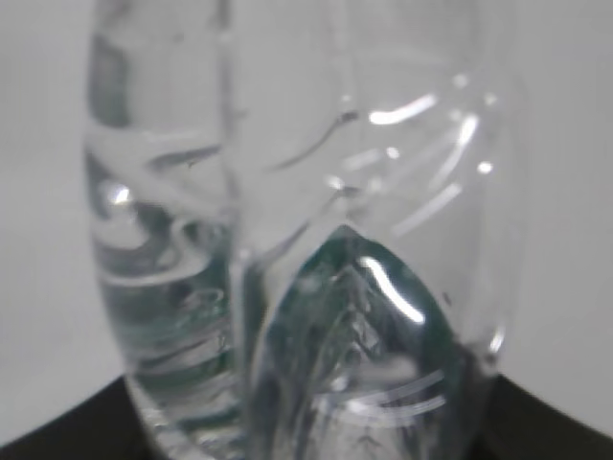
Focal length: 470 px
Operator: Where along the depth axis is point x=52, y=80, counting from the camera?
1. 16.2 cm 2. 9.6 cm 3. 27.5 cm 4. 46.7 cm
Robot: 3
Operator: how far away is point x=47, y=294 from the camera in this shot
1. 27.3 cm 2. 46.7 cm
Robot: 1
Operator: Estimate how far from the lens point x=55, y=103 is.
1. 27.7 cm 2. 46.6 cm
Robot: 1
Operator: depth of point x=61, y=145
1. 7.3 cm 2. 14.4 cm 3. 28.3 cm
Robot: 3
